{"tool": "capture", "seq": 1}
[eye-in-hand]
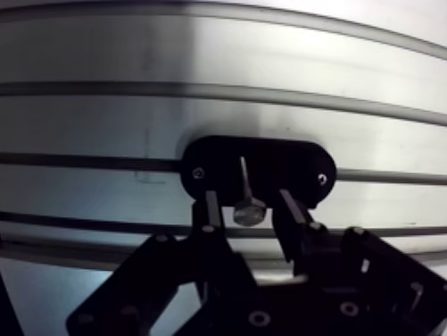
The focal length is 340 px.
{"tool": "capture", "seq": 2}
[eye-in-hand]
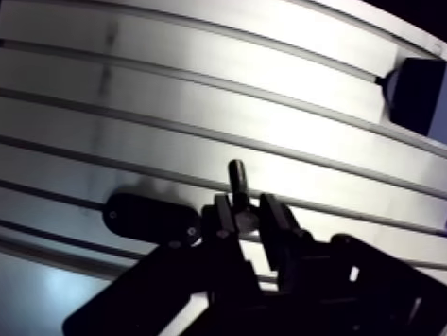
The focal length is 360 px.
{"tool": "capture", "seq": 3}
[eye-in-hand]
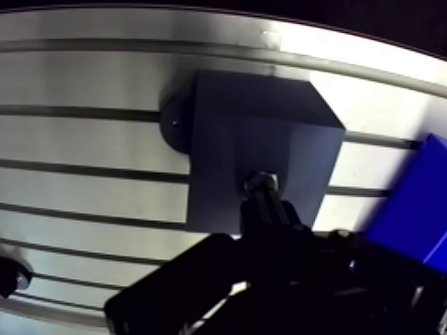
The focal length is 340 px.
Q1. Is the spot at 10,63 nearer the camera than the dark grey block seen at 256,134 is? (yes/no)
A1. No

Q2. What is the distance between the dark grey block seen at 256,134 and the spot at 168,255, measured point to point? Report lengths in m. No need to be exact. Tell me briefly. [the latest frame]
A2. Around 0.19 m, point to point.

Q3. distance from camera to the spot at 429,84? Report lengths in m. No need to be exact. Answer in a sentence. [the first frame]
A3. The camera is 0.21 m from the spot at 429,84.

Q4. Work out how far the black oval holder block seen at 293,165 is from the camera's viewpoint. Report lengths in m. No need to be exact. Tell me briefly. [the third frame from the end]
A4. Around 0.22 m.

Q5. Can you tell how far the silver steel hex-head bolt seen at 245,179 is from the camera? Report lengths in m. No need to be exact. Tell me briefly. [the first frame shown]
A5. Roughly 0.20 m.

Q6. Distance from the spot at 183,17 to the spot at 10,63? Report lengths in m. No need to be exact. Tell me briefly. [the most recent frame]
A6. Around 0.13 m.

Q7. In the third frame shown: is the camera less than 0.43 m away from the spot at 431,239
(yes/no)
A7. Yes

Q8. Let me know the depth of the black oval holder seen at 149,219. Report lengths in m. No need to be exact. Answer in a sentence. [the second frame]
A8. I'd estimate 0.35 m.

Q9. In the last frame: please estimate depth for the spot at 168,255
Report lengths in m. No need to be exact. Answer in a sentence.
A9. I'd say 0.31 m.

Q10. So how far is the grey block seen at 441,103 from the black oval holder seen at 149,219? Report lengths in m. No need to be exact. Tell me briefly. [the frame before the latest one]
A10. Best guess: 0.31 m.

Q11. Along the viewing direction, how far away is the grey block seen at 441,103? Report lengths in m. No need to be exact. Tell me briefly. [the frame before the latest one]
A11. Roughly 0.29 m.

